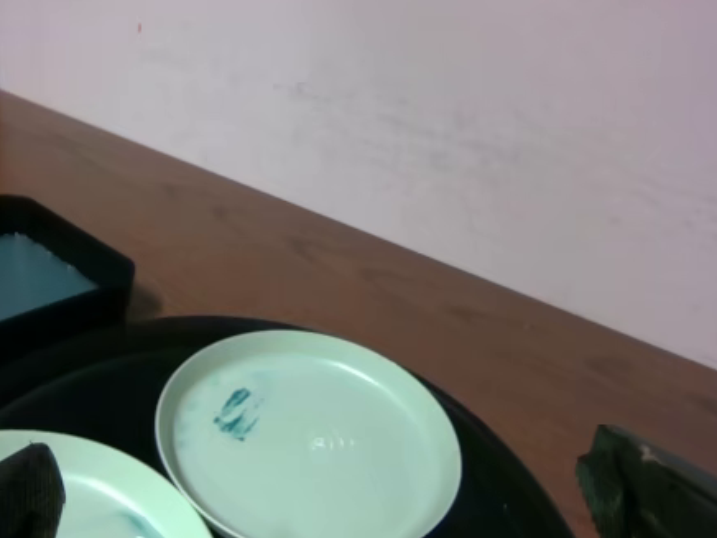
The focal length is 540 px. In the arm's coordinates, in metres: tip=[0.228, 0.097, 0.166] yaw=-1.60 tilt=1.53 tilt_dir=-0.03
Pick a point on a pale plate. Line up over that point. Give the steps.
Pale plate: pixel (306, 441)
Going straight down, the gripper lands: below the picture
Gap right in the picture ≈ 0.028 m
Gap up in the picture ≈ 0.187 m
Picture right, in the arm's axes = (cos(yaw), sin(yaw)) = (cos(-1.60), sin(-1.60)) = (-0.029, -1.000)
Picture up, in the arm's axes = (-sin(yaw), cos(yaw)) = (1.000, -0.029)
Move = gap right × picture right + gap up × picture up = 0.028 × (-0.029, -1.000) + 0.187 × (1.000, -0.029) = (0.186, -0.033) m
Goal = tip + move = (0.228, 0.097) + (0.186, -0.033) = (0.414, 0.064) m
Length of the move = √(0.186² + (-0.033)²) = 0.189 m
Lined up already (within 0.02 m)? 0.189 ≥ 0.02, so no
